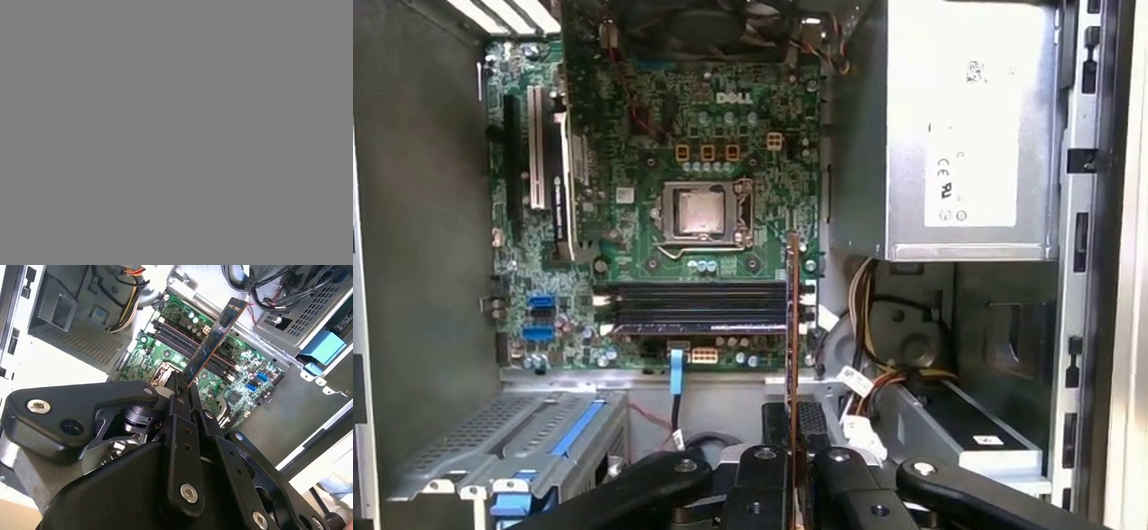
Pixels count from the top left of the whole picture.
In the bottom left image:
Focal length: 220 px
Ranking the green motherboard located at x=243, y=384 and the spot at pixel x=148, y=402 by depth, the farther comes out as the green motherboard located at x=243, y=384.
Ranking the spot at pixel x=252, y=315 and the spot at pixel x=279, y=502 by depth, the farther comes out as the spot at pixel x=252, y=315.
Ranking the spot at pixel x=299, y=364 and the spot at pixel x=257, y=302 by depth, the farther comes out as the spot at pixel x=257, y=302.
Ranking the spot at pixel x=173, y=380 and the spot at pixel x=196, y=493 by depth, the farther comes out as the spot at pixel x=173, y=380.
